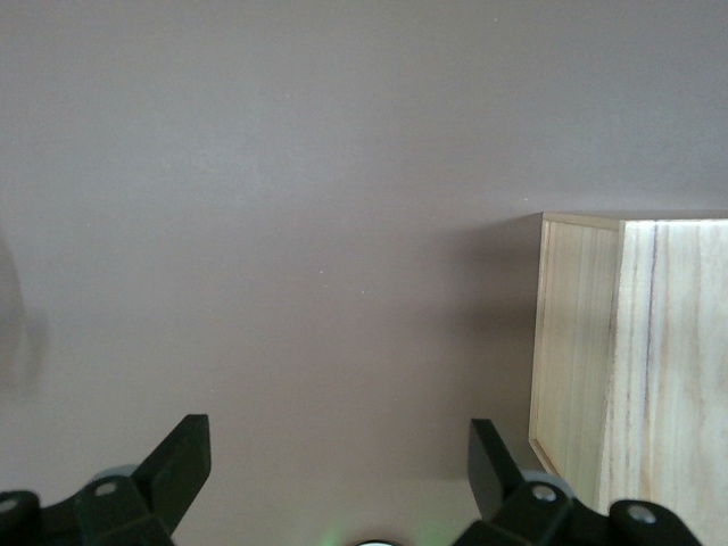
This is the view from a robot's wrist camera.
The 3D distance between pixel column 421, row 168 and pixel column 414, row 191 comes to 3 cm.
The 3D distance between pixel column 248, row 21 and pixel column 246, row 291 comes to 37 cm.
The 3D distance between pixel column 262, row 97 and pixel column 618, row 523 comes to 62 cm.
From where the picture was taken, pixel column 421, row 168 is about 61 cm away.
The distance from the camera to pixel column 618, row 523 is 9 cm.
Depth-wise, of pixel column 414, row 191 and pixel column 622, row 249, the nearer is pixel column 622, row 249.
